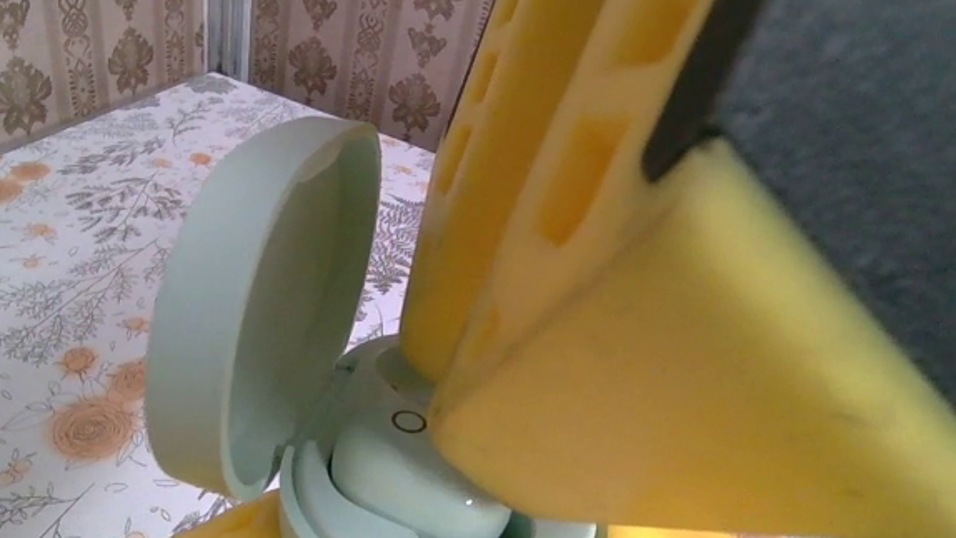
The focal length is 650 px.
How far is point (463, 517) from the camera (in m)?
0.067
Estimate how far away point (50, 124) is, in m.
0.641
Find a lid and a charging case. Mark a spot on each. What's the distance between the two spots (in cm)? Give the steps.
Lid: pixel (235, 267), depth ≈ 5.4 cm
Charging case: pixel (253, 388), depth ≈ 8.3 cm
Difference across the image ≈ 1.6 cm
Depth difference = 8.3 - 5.4 = 2.9 cm
Total distance = √(difference across the image² + depth difference²) = √(1.6² + 2.9²) = 3.3 cm
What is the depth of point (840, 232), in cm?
3.2
